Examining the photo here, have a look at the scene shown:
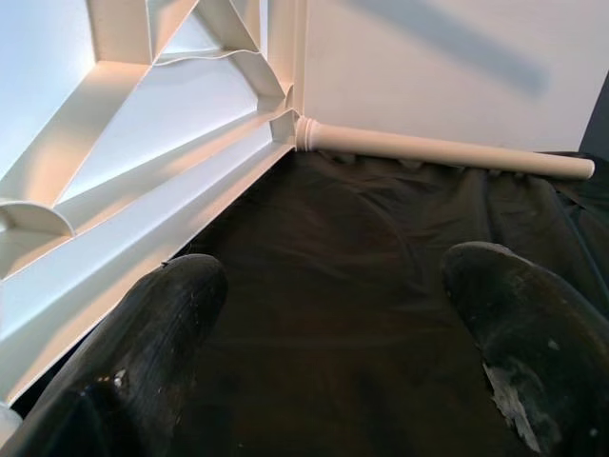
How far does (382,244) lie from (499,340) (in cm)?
26.6

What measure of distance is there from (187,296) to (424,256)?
0.895 ft

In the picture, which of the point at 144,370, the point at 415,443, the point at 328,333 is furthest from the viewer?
the point at 328,333

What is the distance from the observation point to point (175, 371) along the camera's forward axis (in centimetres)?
7.0

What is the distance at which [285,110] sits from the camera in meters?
0.57

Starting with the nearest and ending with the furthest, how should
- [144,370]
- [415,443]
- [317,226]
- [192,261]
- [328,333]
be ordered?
[144,370], [192,261], [415,443], [328,333], [317,226]

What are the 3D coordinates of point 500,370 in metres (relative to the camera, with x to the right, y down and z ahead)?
(0.039, 0.030, 0.076)

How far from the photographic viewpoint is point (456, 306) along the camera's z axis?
0.315 ft

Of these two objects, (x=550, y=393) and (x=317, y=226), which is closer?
(x=550, y=393)

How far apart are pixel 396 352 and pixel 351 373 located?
0.03 m

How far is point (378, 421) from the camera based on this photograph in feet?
0.57

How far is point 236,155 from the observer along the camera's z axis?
1.437 feet

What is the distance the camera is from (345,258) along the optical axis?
1.028 feet

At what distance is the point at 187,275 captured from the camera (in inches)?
3.30

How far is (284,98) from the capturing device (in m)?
0.57

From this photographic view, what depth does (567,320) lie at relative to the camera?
0.208 feet

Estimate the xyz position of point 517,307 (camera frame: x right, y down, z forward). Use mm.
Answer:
(40, 16, 72)

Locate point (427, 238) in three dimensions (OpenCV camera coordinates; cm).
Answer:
(11.3, 1.6, 35.8)

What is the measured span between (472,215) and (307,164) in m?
0.25

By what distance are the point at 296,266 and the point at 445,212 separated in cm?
21.1

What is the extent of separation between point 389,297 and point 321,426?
11.2cm

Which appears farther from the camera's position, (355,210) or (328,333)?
(355,210)

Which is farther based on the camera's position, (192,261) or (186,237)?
(186,237)
